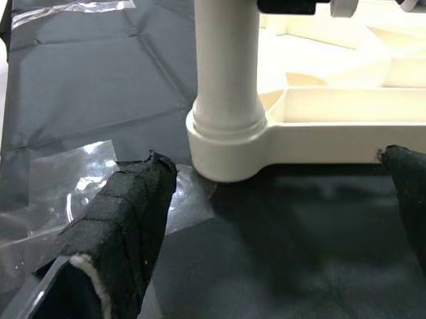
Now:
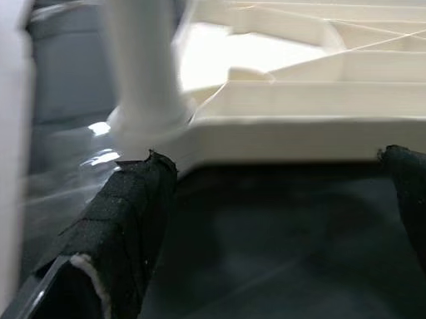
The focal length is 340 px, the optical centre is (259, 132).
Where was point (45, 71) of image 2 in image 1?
[20, 86]
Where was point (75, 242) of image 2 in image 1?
on the gripper
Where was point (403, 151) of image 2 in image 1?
on the gripper
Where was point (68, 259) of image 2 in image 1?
on the gripper
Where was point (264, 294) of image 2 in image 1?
out of view
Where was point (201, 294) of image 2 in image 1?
out of view
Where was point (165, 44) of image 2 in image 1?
moved
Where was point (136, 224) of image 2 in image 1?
on the gripper
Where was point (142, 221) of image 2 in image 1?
on the gripper
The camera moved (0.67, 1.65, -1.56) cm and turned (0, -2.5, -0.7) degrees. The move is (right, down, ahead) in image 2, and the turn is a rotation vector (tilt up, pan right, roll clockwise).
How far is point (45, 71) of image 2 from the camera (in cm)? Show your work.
In image 1: (20, 86)
Lens distortion: small
Corrected for the turn = (20, 86) rotated by (0, 2.5, 0.7) degrees = (42, 85)
Disparity in y = 85 - 71 = 14 px
Pixels from centre = 85 - 132 = -47 px
Depth = (focal length * move down - pixels from centre * move ahead) / disparity = (340 * 1.65 - (-47) * (-1.56)) / 14 = (561 - 73.32) / 14 = 487.68 / 14 = 34.8 cm
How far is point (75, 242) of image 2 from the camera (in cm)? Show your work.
In image 1: it moves with the camera, so can't triangulate
Depth: about 5.9 cm
